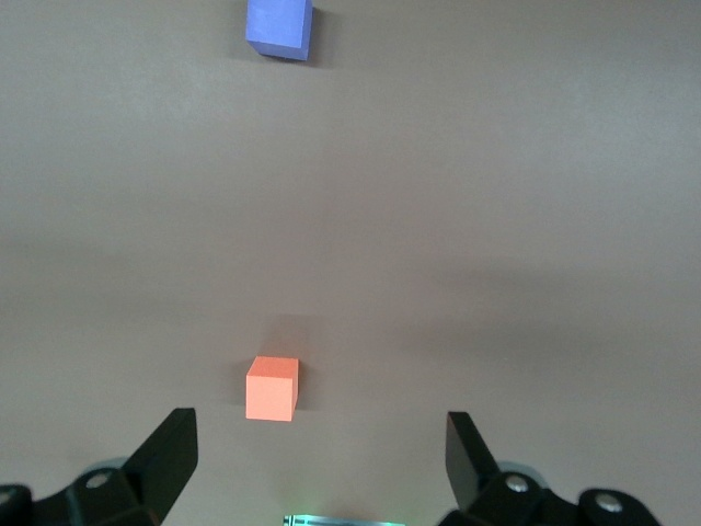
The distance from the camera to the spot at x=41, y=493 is 65.7 centimeters.
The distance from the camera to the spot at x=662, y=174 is 54.0 centimeters.
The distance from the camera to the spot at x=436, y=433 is 63.3 centimeters.
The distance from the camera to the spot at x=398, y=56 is 50.6 centimeters.
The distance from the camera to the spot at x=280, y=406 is 55.9 centimeters.
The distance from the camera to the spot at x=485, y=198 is 54.7 centimeters.
